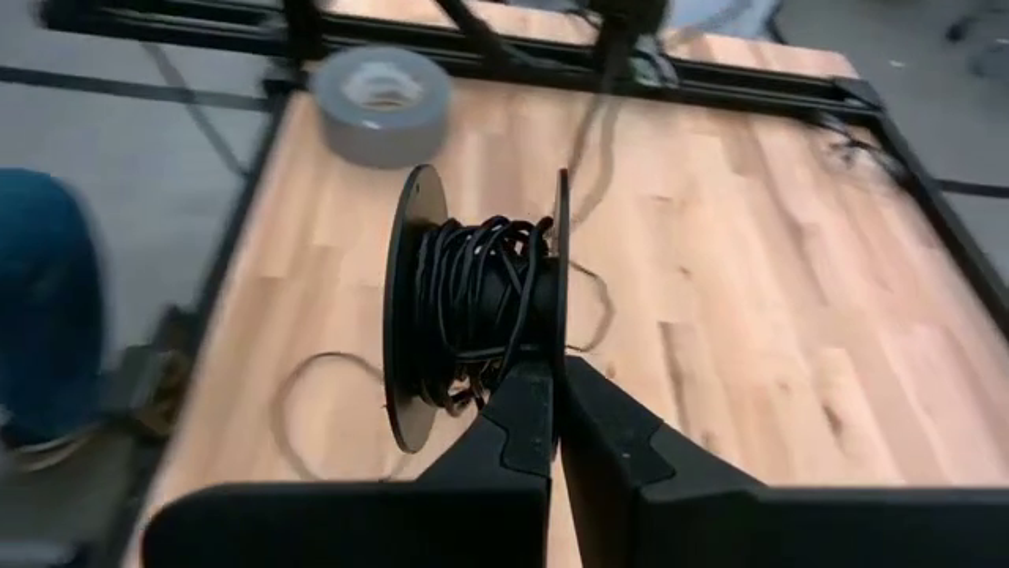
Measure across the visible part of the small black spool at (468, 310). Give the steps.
Actual size ~ 4.1 cm
Endpoints: (385, 308), (565, 314)
Size in the image = sqrt((565 - 385)**2 + (314 - 308)**2) = 180 px
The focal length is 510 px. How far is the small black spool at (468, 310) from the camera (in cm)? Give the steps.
Depth = focal length * actual size / size in the image = 510 * 4.1 / 180 = 11.6 cm
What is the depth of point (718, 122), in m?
0.632
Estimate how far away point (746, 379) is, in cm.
42.6
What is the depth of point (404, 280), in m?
0.124
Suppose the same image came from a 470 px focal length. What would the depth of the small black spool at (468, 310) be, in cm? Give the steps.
Depth = focal length * actual size / size in the image = 470 * 4.1 / 180 = 10.7 cm
